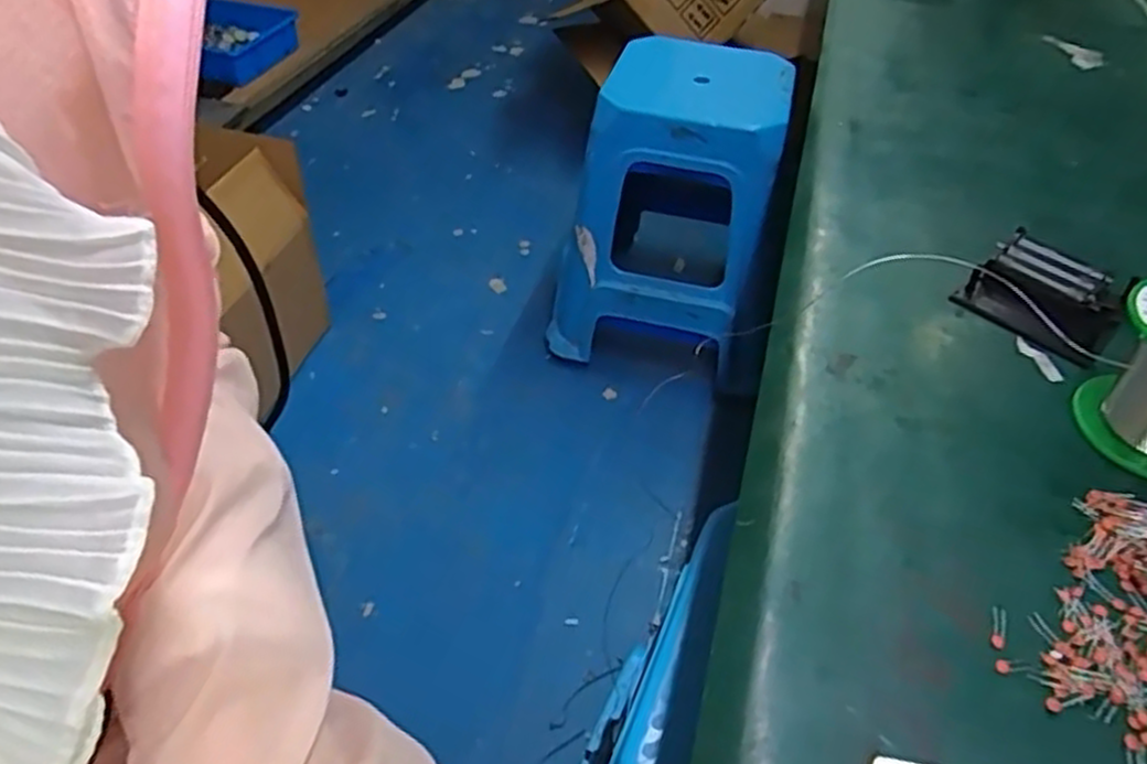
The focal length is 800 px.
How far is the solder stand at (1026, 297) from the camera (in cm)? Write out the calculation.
Opposite edges: (970, 268), (1108, 342)
Physical size ~ 9.1 cm
Size in pixels = sqrt((1108 - 970)**2 + (342 - 268)**2) = 157 px
Distance = focal length * physical size / size in pixels = 800 * 9.1 / 157 = 46.4 cm
